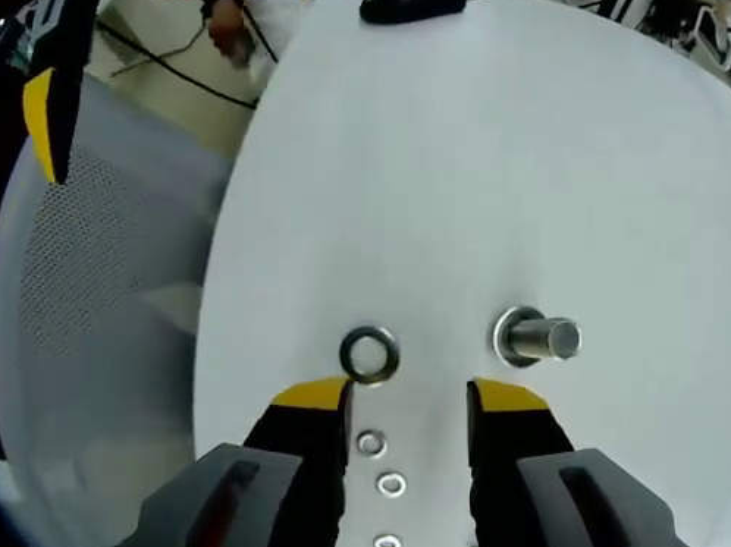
Please work out how wide the washer at (379, 335) is. Give it in millimeters. Format: JSON Answer: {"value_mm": 35}
Camera-to-washer at (379, 335) range in millimeters? Format: JSON Answer: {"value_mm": 178}
